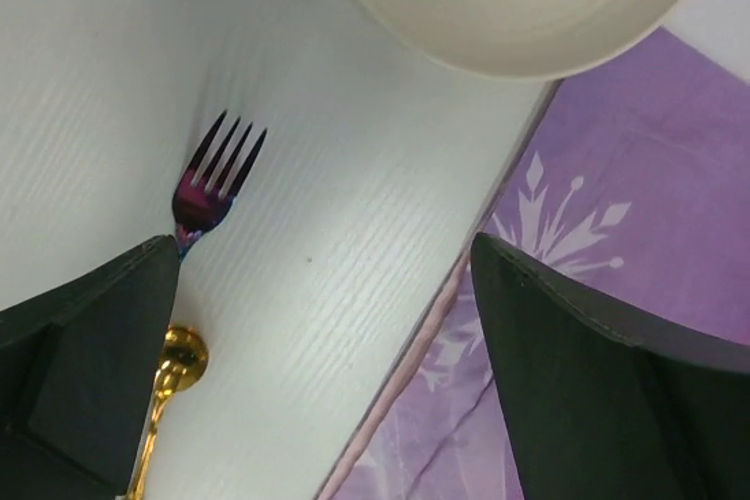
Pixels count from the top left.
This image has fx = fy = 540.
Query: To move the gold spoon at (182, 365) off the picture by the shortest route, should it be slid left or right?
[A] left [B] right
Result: [A] left
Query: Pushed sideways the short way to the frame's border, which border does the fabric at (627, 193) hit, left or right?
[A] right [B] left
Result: [A] right
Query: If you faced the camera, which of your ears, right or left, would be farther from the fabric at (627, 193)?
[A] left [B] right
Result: [B] right
